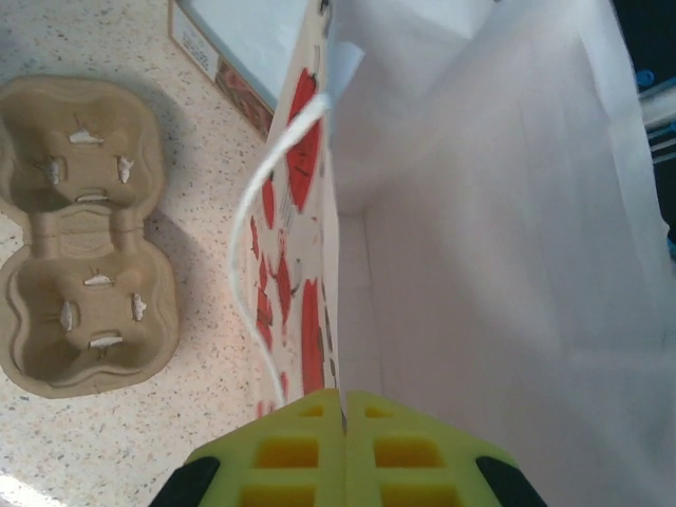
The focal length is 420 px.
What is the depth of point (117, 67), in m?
0.333
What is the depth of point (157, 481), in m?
0.309
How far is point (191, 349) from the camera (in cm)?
32.9
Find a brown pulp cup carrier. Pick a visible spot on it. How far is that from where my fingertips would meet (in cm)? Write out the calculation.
Where the fingertips would meet: pixel (345, 411), depth ≈ 9.3 cm
Brown pulp cup carrier: pixel (90, 312), depth ≈ 30.4 cm
Forward = object depth − fingertip depth = 30.4 − 9.3 = 21.1 cm
Right of the fingertips ≈ -18.6 cm
Down from the fingertips ≈ 0.6 cm
Straight-line distance = √(forward² + right² + down²) = √(21.1² + (-18.6)² + 0.6²) = 28.1 cm
